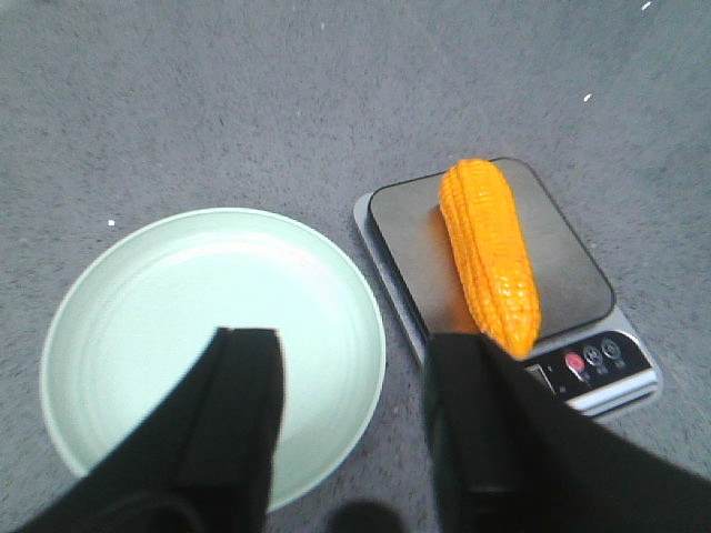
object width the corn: 44 mm
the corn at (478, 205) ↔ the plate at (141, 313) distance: 225 mm
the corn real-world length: 129 mm
